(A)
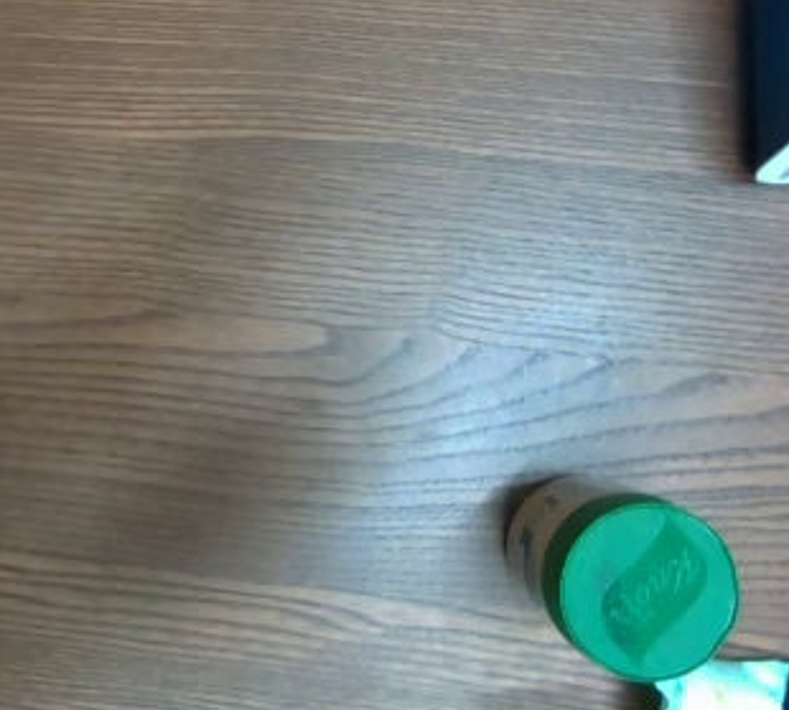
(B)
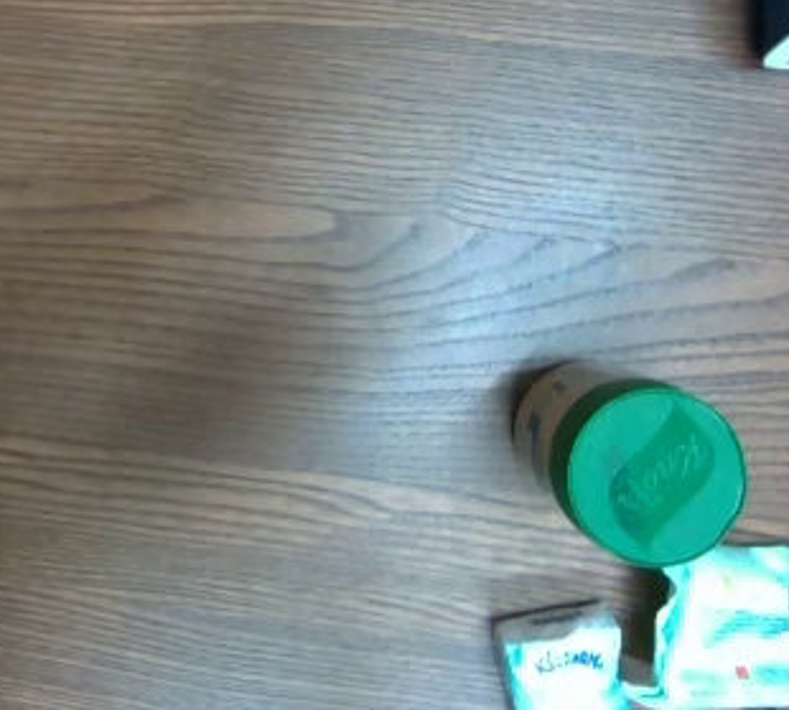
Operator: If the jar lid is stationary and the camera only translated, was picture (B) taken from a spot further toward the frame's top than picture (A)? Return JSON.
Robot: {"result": "no"}
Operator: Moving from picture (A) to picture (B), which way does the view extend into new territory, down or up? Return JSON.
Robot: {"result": "down"}
